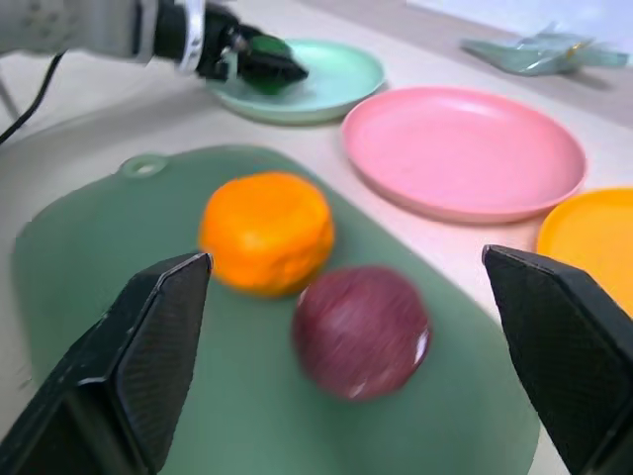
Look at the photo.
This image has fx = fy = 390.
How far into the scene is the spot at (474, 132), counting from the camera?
371 mm
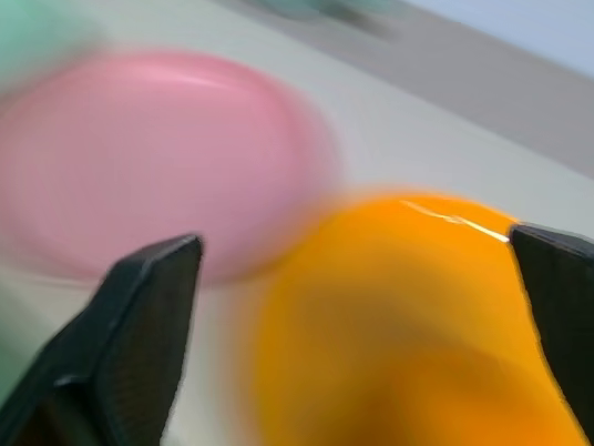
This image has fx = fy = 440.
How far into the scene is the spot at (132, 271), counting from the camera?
73 mm
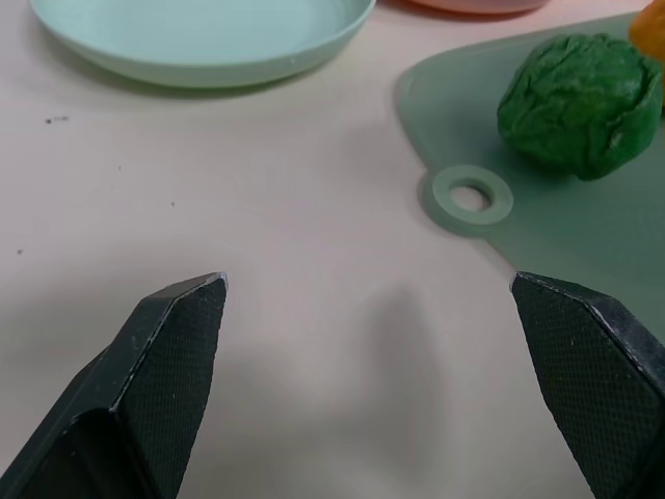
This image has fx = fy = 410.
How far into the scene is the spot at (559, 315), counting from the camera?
80 mm
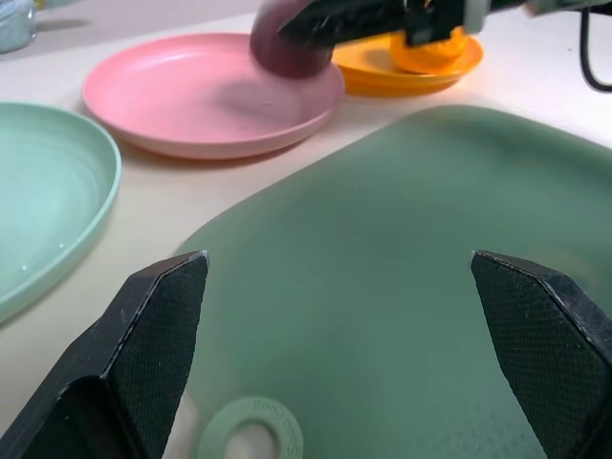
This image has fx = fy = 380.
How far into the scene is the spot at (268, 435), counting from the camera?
130 mm
